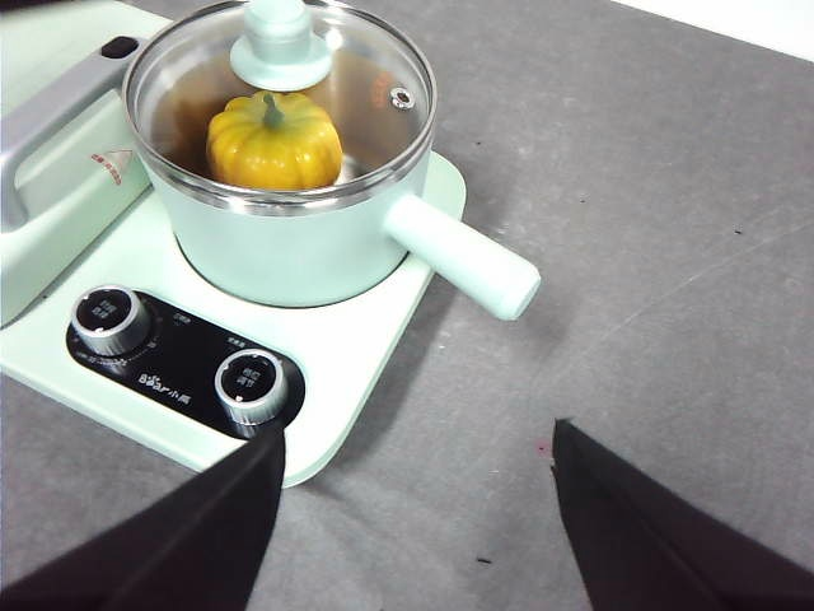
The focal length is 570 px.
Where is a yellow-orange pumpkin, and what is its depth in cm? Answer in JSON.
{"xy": [274, 141], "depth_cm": 33.1}
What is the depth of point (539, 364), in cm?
38.8
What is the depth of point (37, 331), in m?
0.31
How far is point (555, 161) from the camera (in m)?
0.50
